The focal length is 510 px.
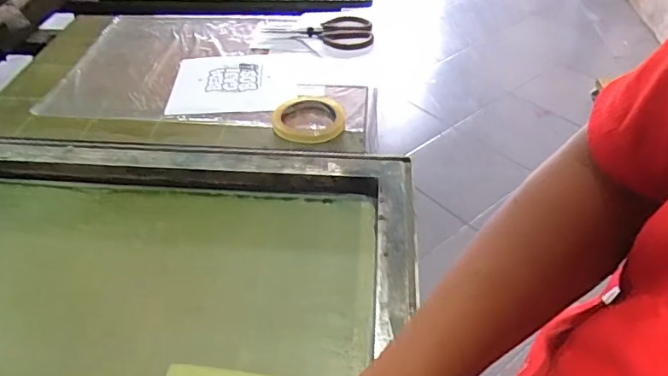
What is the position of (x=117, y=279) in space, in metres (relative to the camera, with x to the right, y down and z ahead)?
(-0.226, 0.096, 0.521)

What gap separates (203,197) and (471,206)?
6.928 ft

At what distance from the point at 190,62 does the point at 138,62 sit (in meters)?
0.09

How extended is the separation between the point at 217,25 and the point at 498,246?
74.7cm

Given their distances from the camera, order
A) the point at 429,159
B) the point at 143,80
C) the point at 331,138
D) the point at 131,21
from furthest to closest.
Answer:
the point at 429,159
the point at 131,21
the point at 143,80
the point at 331,138

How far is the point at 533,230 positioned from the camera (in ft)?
1.10

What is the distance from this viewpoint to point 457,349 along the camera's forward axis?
31.9 cm

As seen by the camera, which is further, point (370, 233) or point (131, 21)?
point (131, 21)

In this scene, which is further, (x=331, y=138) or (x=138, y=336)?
(x=331, y=138)

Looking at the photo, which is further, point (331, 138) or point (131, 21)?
point (131, 21)

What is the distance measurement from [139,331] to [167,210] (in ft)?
0.53

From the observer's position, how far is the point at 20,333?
0.48 m

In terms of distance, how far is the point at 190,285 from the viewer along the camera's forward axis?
514mm

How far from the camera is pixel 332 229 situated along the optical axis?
0.57 m

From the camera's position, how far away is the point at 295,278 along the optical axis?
524 mm

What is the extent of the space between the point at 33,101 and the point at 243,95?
325mm

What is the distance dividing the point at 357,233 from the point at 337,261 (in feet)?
0.14

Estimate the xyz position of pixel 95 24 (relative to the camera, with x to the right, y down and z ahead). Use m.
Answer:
(-0.441, -0.303, 0.907)

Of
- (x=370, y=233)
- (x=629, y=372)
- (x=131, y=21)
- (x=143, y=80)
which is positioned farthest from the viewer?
(x=131, y=21)

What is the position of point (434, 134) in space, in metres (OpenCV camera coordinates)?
(0.424, -0.227, 2.177)

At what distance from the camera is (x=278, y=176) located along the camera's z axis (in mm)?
602

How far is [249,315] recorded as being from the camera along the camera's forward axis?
490 millimetres

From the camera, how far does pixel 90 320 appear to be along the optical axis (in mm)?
482
